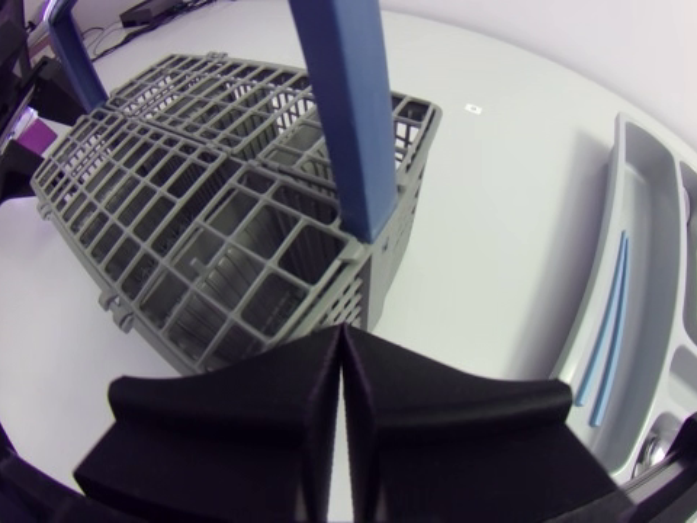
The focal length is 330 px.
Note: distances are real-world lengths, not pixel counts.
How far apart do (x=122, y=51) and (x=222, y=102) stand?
75.1 centimetres

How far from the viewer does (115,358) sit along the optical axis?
20.3 centimetres

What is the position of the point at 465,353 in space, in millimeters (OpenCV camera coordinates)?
(76, 60, 200)

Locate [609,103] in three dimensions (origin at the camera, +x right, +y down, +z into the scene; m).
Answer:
(0.404, -0.235, 0.346)

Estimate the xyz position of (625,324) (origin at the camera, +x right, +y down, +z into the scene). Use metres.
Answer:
(0.223, 0.055, 0.194)

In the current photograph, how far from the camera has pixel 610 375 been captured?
0.576 ft

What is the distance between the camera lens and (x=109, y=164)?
0.461 feet

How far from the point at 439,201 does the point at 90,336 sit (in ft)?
1.04

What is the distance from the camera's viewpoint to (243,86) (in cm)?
16.3

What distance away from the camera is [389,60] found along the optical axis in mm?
384

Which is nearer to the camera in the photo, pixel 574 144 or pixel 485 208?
pixel 485 208

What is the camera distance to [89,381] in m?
0.19

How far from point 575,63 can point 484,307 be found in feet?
1.64

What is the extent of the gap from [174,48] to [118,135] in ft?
1.70

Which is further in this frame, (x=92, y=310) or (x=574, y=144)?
(x=574, y=144)

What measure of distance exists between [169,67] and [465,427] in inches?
10.09

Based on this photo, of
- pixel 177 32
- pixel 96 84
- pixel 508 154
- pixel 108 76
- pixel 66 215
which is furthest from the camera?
pixel 177 32

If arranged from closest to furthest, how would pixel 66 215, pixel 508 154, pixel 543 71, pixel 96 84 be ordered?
pixel 66 215 < pixel 96 84 < pixel 508 154 < pixel 543 71

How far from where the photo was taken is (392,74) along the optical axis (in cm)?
36.2

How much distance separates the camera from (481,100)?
0.33m

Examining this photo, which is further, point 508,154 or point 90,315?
point 508,154

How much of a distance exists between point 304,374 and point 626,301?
0.28m

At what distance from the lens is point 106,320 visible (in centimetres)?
21.9
